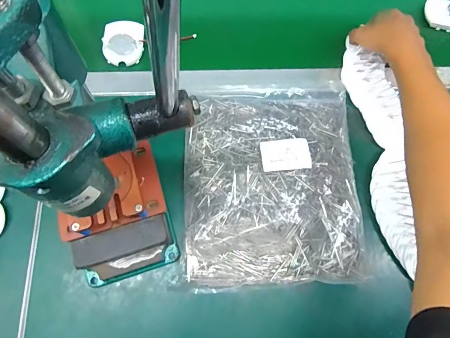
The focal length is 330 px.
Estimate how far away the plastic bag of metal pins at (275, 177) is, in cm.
42.9
